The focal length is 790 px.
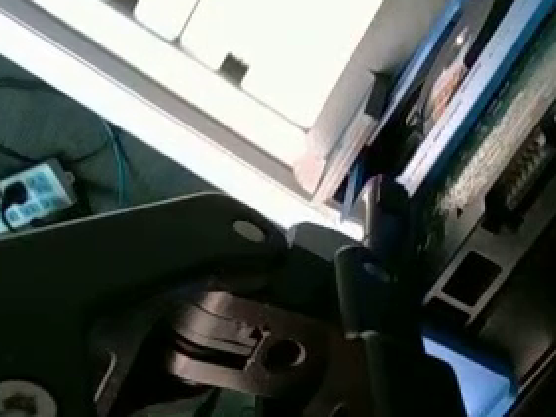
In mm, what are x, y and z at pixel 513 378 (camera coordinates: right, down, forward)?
(39, 28, 126)

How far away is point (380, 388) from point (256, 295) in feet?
0.104

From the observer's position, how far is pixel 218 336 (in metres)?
0.113

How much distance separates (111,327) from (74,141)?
1197 mm

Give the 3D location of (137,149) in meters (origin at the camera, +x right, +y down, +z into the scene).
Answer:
(-0.208, -0.085, 1.238)

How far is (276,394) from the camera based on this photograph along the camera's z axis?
116mm

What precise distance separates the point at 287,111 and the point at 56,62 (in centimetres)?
7.9

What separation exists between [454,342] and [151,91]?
0.599 feet

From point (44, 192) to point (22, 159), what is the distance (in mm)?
60

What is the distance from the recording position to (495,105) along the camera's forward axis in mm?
138

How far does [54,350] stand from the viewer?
0.261 ft

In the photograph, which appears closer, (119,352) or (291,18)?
(119,352)

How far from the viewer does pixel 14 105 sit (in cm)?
124.5

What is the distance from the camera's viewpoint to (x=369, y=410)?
0.084m

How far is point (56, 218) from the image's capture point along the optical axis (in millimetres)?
1282

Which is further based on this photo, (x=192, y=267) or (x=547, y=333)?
(x=547, y=333)

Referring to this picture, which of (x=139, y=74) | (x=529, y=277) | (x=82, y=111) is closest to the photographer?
(x=529, y=277)

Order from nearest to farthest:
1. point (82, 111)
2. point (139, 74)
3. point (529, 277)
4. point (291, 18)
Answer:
point (529, 277)
point (291, 18)
point (139, 74)
point (82, 111)

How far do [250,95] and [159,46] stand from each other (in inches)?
1.30

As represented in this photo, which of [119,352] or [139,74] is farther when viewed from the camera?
[139,74]

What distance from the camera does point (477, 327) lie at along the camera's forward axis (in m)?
0.125

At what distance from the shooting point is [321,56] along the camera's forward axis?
0.262 meters

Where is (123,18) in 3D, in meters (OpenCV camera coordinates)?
(-0.049, -0.060, 0.270)
